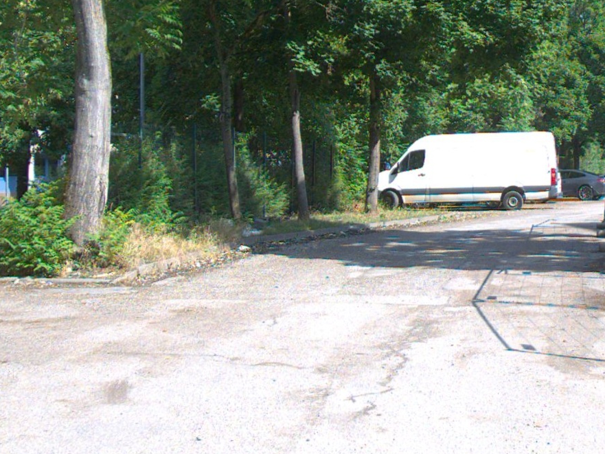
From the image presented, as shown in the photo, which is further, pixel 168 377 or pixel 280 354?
pixel 280 354

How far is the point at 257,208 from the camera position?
25.9 m

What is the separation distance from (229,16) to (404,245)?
6478 mm

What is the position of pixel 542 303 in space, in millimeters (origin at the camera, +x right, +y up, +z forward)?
(2679, -818, 12258)

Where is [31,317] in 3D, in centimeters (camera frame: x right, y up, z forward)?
(-277, -88, 1183)

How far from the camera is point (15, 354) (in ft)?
31.6

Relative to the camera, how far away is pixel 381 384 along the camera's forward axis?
797cm

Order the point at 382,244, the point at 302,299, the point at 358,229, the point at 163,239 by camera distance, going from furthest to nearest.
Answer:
the point at 358,229
the point at 382,244
the point at 163,239
the point at 302,299

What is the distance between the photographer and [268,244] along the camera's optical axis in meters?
20.7

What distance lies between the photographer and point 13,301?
13.2 metres

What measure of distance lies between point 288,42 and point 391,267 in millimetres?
10049

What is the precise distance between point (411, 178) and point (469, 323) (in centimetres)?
2863

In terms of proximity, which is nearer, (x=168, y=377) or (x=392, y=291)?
(x=168, y=377)

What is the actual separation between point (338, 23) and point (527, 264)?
10758 mm

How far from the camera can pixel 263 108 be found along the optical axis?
37.3 m

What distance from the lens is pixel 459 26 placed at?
2802cm

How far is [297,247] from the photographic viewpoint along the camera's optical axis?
19.9 meters

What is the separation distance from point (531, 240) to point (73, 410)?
14.2m

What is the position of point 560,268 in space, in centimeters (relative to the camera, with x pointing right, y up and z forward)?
(366, -57, 1556)

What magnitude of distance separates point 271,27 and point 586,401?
19212 millimetres

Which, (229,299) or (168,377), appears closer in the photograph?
(168,377)

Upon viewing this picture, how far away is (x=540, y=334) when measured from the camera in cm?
1004

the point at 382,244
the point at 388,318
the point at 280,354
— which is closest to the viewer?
the point at 280,354
